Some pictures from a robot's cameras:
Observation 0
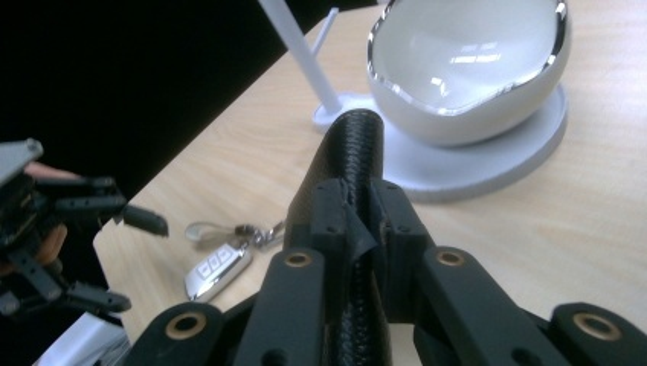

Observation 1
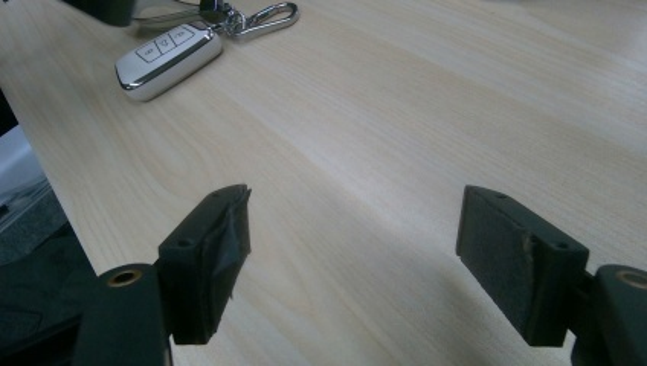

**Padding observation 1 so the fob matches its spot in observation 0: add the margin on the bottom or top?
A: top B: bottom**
A

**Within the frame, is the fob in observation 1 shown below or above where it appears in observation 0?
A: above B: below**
A

